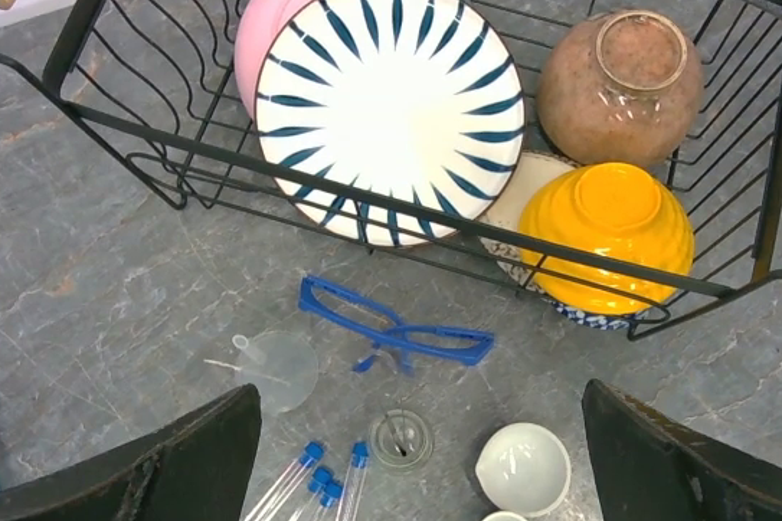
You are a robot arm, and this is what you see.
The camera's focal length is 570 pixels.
Compared with the rack at [138, 66], the small dish at [523, 465] sits to the right in the photo.
Sliding the small dish at [523, 465] over to the rack at [138, 66] would move it in the image in this vertical direction: up.
